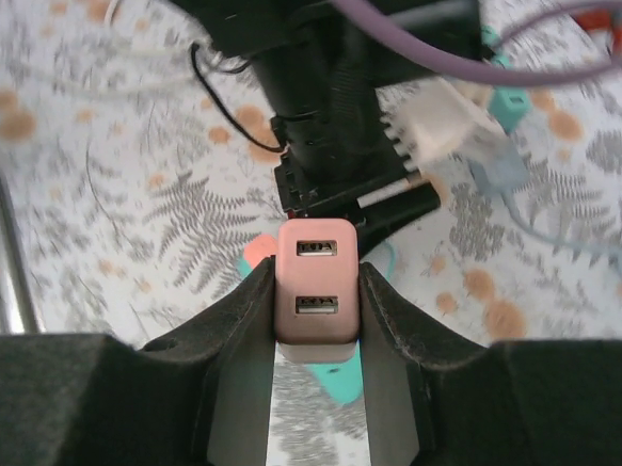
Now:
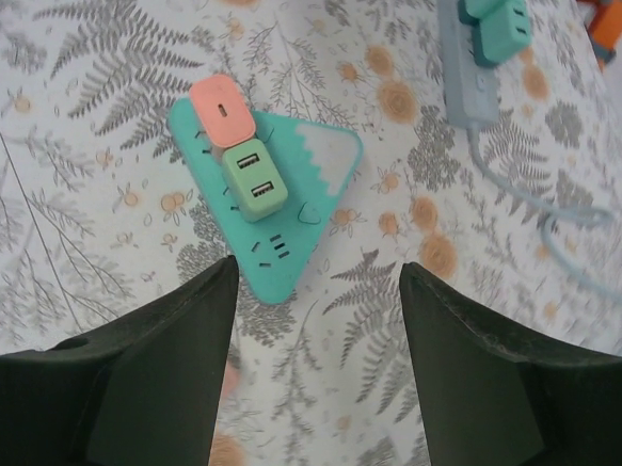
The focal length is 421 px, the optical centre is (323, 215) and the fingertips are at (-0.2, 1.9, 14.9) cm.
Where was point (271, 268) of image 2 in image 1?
[340, 372]
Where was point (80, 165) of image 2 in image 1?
[187, 319]
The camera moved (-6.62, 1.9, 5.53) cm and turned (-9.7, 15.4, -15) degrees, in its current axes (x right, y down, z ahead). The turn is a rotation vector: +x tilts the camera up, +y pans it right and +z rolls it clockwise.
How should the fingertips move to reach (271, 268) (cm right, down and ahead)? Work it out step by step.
Match in image 1: (340, 372)
Lens distortion: small
Without the rotation = (340, 372) rotated by (9.7, -15.4, 15) degrees = (196, 284)
Shift in x = 196 - 271 = -75 px
Pixels from centre = 196 - 323 = -127 px
Depth = (focal length × move right - pixels from centre × move ahead) / shift = (421 × (-6.62) - (-127) × 5.53) / (-75) = (-2787.02 - (-702.31)) / (-75) = -2084.71 / (-75) = 27.8 cm
Right of the camera = (x - centre x) × depth / focal length = (271 - 323) × 27.8 / 421 = -3.4 cm
Down from the camera = (y - centre y) × depth / focal length = (268 - 215) × 27.8 / 421 = 3.5 cm
Offset = (right, down, depth) - fingertips = (-3.4, 3.5, 27.8) - (-0.2, 1.9, 14.9) = (-3.2, 1.6, 12.9) cm
Would the fingertips close on that exact spot? no
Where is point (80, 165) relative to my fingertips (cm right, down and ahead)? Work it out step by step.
Match in image 1: (187, 319)
Lens distortion: small
Without the rotation = (187, 319) rotated by (9.7, -15.4, 15) degrees = (35, 197)
Shift in x = 35 - 80 = -45 px
Pixels from centre = 35 - 323 = -288 px
Depth = (focal length × move right - pixels from centre × move ahead) / shift = (421 × (-6.62) - (-288) × 5.53) / (-45) = (-2787.02 - (-1592.64)) / (-45) = -1194.38 / (-45) = 26.5 cm
Right of the camera ≈ -15.5 cm
Down from the camera ≈ -3.2 cm
Offset = (right, down, depth) - fingertips = (-15.5, -3.2, 26.5) - (-0.2, 1.9, 14.9) = (-15.3, -5.1, 11.6) cm
Would the fingertips close on that exact spot? no
